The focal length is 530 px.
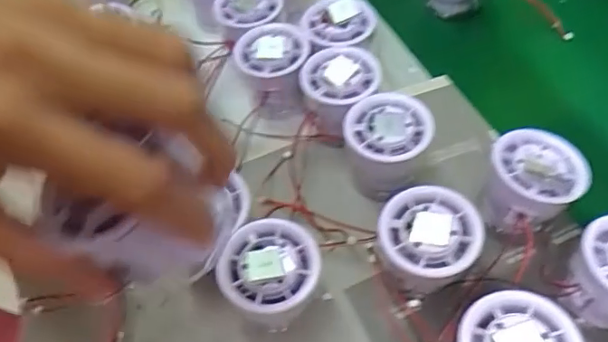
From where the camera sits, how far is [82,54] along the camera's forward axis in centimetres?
15.9

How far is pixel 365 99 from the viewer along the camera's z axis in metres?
0.374

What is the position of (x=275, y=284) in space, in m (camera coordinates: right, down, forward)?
(-0.016, 0.063, 0.298)

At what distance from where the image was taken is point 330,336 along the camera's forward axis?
0.336 m

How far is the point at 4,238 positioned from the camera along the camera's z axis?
185 millimetres

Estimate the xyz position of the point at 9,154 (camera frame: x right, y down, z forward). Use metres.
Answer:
(-0.086, -0.005, 0.156)

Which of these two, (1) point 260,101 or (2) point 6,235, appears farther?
(1) point 260,101

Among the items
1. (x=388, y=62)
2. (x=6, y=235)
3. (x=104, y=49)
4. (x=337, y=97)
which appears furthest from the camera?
(x=388, y=62)

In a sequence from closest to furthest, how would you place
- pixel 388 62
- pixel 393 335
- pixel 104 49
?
pixel 104 49 < pixel 393 335 < pixel 388 62

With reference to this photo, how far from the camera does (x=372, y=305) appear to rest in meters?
0.343

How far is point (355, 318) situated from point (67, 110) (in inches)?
9.37

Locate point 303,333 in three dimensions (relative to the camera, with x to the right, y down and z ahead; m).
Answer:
(0.000, 0.103, 0.338)

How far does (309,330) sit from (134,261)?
17.1 cm

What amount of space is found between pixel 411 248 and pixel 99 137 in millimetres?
200

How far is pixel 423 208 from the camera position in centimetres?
32.0

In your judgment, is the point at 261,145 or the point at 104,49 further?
the point at 261,145

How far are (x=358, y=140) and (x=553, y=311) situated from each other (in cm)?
15.6

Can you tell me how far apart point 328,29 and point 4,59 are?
0.988 feet

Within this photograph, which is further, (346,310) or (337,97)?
(337,97)

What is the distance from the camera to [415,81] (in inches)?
18.26

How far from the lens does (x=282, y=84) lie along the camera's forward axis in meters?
0.409

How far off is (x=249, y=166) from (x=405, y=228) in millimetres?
148

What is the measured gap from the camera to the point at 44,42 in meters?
0.156
